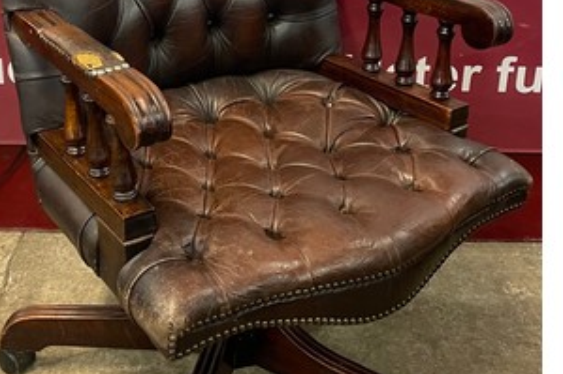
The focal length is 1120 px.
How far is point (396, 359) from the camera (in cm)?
172.4
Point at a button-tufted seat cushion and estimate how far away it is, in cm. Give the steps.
Position in the image: (300, 209)
Edges: (123, 269), (514, 164)
Size in pixels = √((514 - 123)² + (269 - 164)²) = 405 px
Real size ≈ 48.7 cm
Distance = focal length · real size / size in pixels = 1120 · 48.7 / 405 = 134.7 cm
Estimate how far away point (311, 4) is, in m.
1.689
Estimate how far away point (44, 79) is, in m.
1.463
